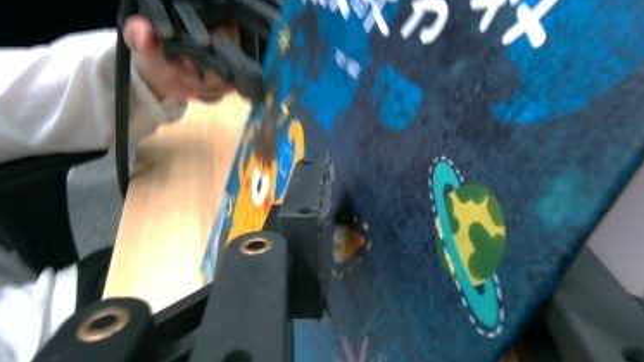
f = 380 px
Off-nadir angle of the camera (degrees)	51
